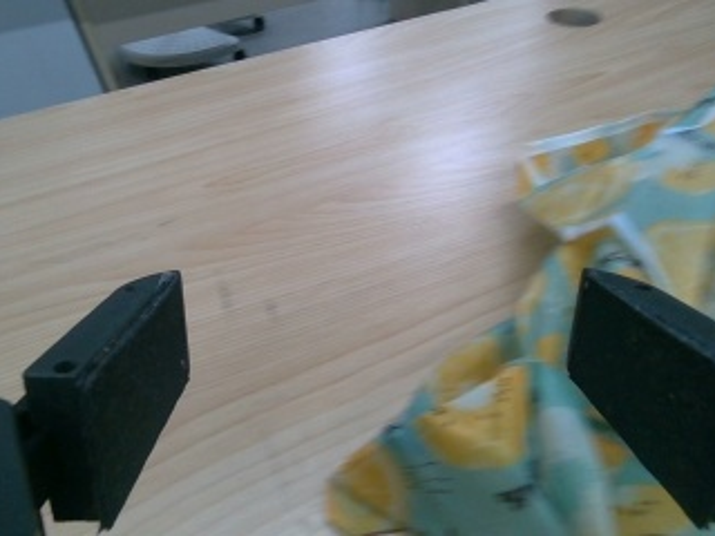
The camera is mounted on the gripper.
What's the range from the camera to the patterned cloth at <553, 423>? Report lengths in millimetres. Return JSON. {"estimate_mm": 150}
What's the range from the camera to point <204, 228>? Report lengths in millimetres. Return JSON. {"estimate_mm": 287}
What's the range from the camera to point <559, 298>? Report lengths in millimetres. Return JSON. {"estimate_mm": 200}
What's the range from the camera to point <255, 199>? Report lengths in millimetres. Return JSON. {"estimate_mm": 305}
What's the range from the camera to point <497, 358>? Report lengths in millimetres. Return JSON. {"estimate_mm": 201}
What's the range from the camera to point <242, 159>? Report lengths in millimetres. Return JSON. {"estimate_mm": 337}
